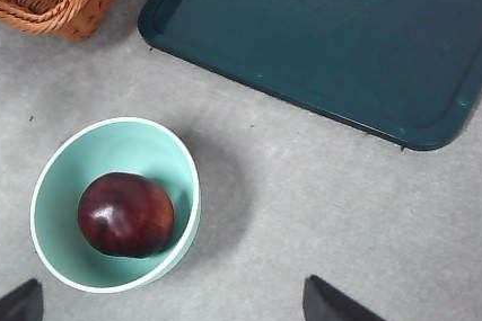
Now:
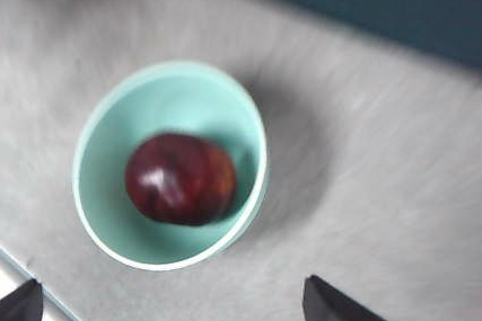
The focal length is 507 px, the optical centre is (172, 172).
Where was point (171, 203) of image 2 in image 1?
[118, 234]
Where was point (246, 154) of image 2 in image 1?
[183, 193]
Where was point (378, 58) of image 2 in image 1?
[287, 115]
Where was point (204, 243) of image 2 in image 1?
[147, 269]
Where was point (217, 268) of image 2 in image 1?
[158, 295]
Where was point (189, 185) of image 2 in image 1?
[134, 219]
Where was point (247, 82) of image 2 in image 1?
[182, 133]
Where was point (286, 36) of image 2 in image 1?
[213, 97]
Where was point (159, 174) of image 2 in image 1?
[109, 209]
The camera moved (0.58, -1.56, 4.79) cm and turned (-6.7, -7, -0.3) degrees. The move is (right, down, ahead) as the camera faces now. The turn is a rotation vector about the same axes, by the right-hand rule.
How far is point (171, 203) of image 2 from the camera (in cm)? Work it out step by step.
In image 1: (118, 234)
Lens distortion: small
Without the rotation = (118, 234) rotated by (6.7, 7, 0.3) degrees = (180, 174)
Disparity in y = 174 - 203 = -29 px
Pixels from centre = 174 - 172 = 2 px
Depth = (focal length × move down - pixels from centre × move ahead) / disparity = (507 × (-1.56) - 2 × 4.79) / (-29) = (-790.92 - 9.58) / (-29) = -800.5 / (-29) = 27.6 cm
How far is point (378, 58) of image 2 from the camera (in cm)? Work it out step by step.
In image 1: (287, 115)
Lens distortion: small
Without the rotation = (287, 115) rotated by (6.7, 7, 0.3) degrees = (358, 51)
Disparity in x = 358 - 378 = -20 px
Pixels from centre = 358 - 172 = 186 px
Depth = (focal length × move right - pixels from centre × move ahead) / disparity = (507 × 0.58 - 186 × 4.79) / (-20) = (294.06 - 890.94) / (-20) = -596.88 / (-20) = 29.8 cm
